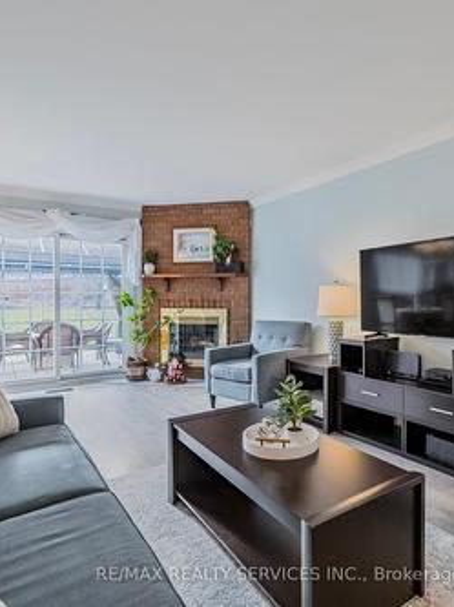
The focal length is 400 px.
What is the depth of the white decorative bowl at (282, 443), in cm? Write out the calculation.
Edge pixels: (241, 441), (320, 442)
Physical size: about 34.2 cm
Size in the image = sqrt((320 - 241)^2 + (442 - 441)^2) = 79 px
Depth = focal length * physical size / size in the image = 400 * 34.2 / 79 = 173.2 cm
